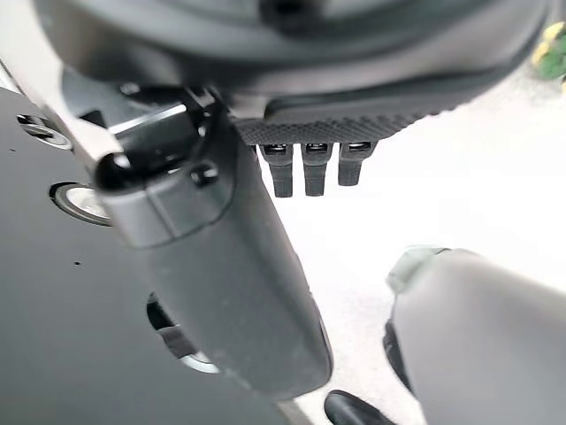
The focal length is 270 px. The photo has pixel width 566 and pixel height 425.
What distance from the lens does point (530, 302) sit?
5.74 inches

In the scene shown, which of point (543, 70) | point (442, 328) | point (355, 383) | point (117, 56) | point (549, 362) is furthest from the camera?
point (355, 383)

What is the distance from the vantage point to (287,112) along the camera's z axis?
6.0 centimetres

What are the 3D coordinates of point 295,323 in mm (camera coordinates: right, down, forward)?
(4, 27, 68)

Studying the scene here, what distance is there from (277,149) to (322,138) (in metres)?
0.04

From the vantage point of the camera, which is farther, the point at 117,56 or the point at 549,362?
the point at 549,362

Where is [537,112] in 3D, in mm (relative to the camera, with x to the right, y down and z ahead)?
(352, -146, 355)

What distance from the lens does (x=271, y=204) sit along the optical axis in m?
0.07

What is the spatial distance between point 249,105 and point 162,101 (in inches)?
0.69

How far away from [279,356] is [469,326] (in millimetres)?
142

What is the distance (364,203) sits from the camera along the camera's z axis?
1.510ft

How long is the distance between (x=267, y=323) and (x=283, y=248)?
0.02 m

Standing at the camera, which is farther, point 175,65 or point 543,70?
point 543,70

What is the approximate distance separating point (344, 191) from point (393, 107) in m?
0.43

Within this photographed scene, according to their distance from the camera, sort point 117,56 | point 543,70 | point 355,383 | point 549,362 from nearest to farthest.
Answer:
1. point 117,56
2. point 549,362
3. point 543,70
4. point 355,383

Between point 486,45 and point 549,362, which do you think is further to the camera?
point 549,362

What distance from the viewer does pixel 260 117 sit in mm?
66

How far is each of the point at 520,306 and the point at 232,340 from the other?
0.553 ft

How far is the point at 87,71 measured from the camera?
0.153ft

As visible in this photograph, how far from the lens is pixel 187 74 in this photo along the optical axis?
47mm

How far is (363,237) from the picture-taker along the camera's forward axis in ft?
1.51

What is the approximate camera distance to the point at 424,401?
14.7 cm

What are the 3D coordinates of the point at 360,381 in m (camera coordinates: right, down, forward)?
(0.139, 0.280, 0.456)
